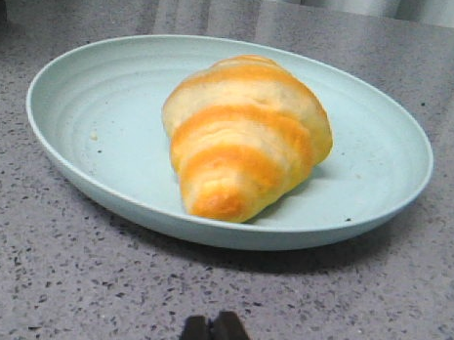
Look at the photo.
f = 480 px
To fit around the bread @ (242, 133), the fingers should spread 0.077 m.
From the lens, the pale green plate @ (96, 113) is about 0.266 m away.
